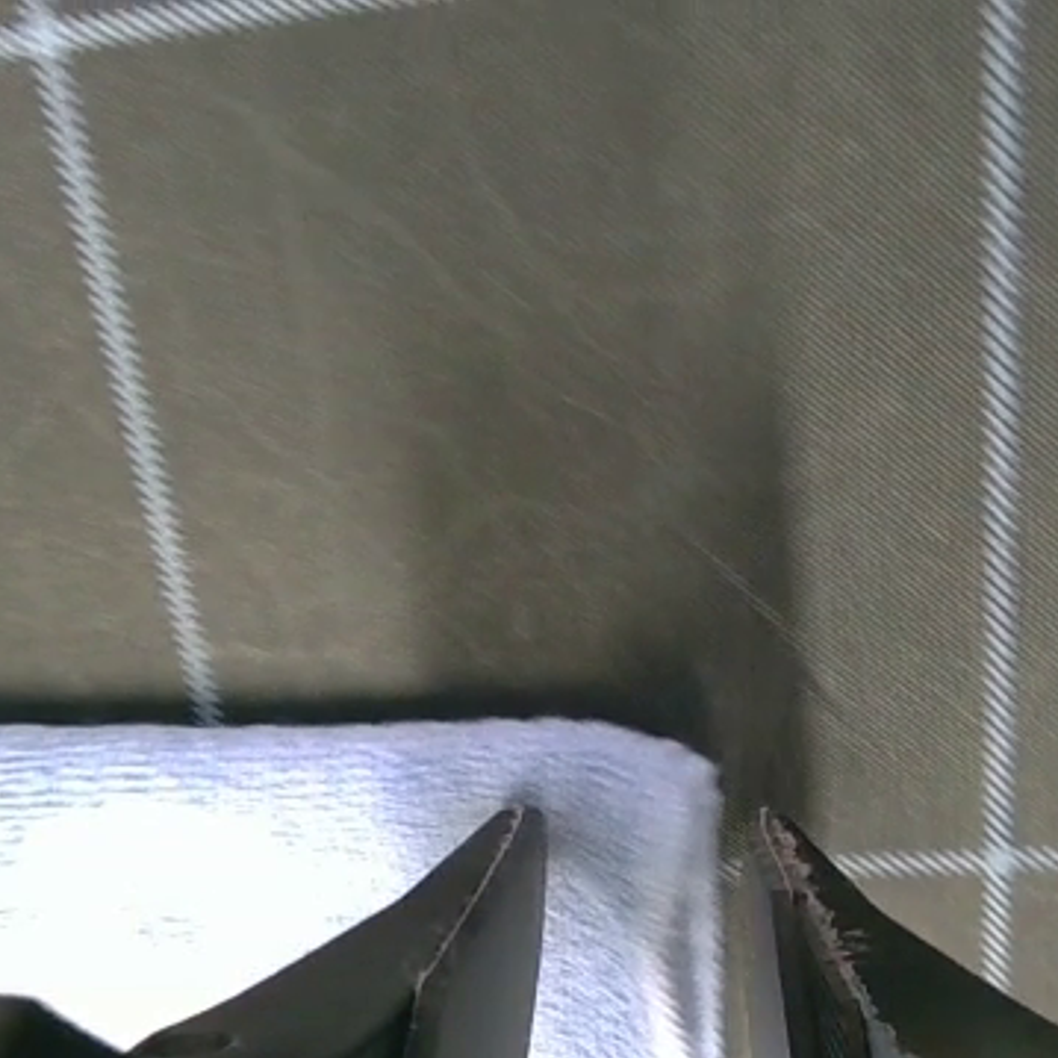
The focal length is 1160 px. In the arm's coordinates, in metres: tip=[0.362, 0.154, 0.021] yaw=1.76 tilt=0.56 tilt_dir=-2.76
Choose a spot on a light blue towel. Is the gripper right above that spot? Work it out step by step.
Light blue towel: at (113, 873)
Spot straight below the gripper: (637, 842)
Offset right in the picture ≈ -0.074 m
Offset up in the picture ≈ -0.009 m
Picture right, in the arm's axes = (cos(yaw), sin(yaw)) = (cos(1.76), sin(1.76)) = (-0.188, 0.982)
Picture up, in the arm's axes = (-sin(yaw), cos(yaw)) = (-0.982, -0.188)
Move = offset right × picture right + offset up × picture up = -0.074 × (-0.188, 0.982) + (-0.009) × (-0.982, -0.188) = (0.023, -0.071) m
New position = tip + move = (0.362, 0.154) + (0.023, -0.071) = (0.385, 0.083) m
Length of the move = √(0.023² + (-0.071)²) = 0.075 m
Lined up (within 0.02 m)? 0.075 ≥ 0.02, so no
